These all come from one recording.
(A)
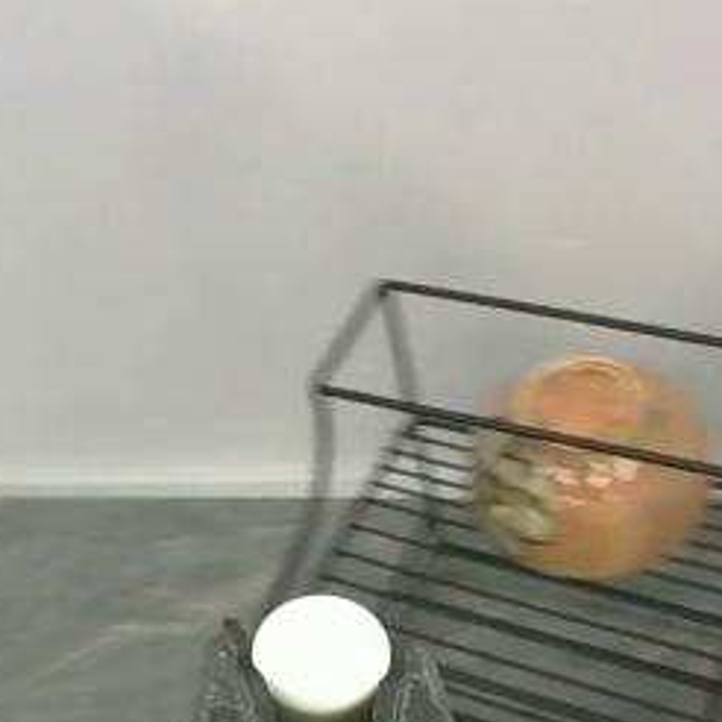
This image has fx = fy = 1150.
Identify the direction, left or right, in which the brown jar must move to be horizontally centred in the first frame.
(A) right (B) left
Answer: B
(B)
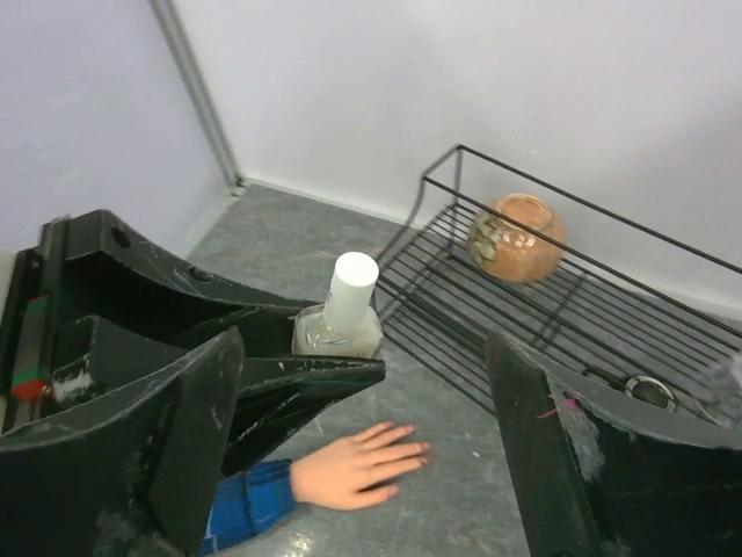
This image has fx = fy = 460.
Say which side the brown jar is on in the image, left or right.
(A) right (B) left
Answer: A
